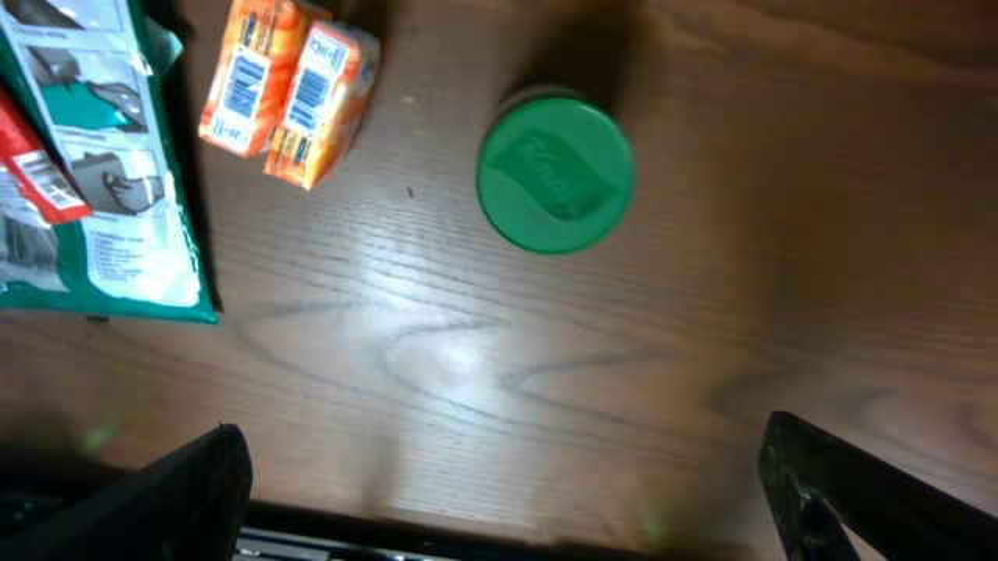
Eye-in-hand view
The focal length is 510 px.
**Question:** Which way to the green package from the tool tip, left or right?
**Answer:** Left

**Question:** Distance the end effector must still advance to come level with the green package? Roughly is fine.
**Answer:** 0.20 m

